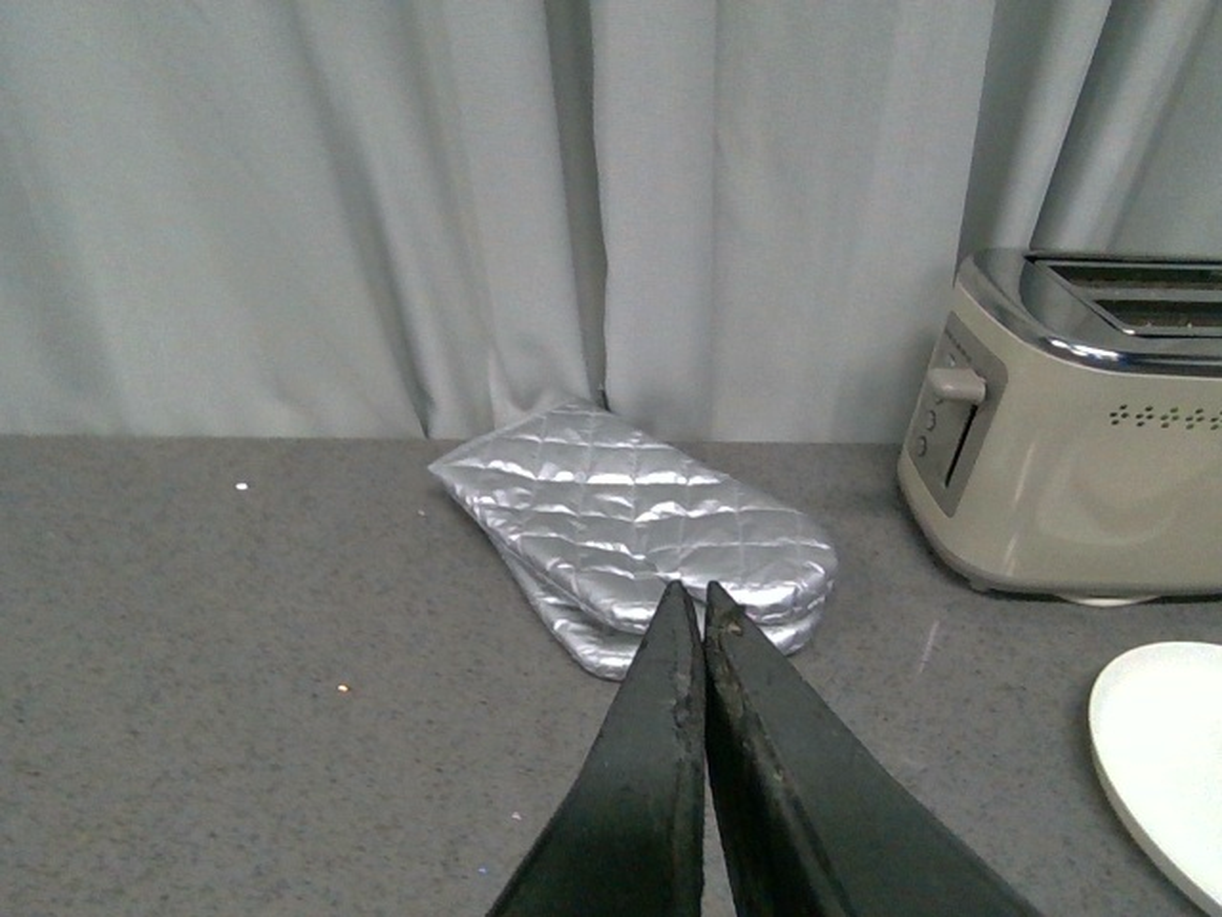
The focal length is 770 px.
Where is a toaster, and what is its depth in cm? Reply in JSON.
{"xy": [1062, 447], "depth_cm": 42.5}
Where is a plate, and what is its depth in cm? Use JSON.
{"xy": [1156, 702], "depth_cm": 42.0}
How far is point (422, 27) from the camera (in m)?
0.473
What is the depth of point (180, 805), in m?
0.365
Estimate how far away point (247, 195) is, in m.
0.523
